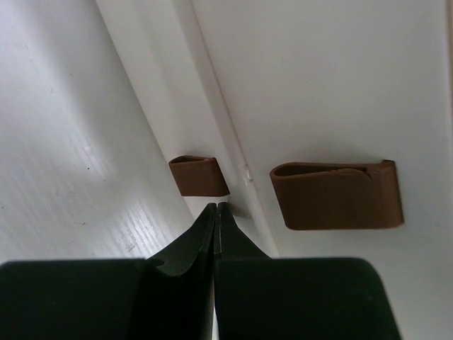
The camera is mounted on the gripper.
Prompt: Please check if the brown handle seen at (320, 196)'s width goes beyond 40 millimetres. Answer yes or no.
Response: no

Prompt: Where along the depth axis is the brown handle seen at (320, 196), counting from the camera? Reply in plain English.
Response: It's 78 millimetres away.

